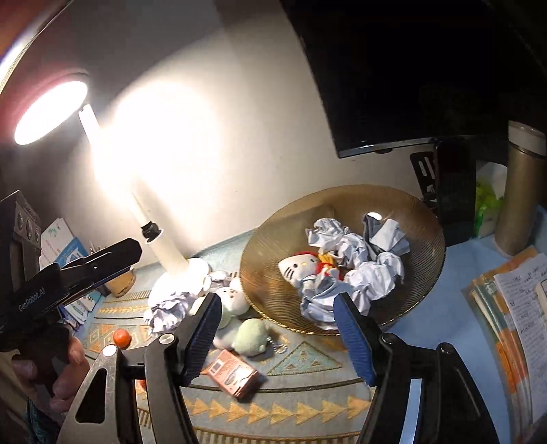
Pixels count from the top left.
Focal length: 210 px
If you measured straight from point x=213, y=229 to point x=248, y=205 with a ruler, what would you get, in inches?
3.8 inches
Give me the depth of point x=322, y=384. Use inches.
7.2 inches
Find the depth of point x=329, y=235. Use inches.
12.1 inches
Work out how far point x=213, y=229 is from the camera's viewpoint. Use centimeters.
42.8 centimeters
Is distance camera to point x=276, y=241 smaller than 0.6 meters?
yes
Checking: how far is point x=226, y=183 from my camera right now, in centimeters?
36.8 centimeters
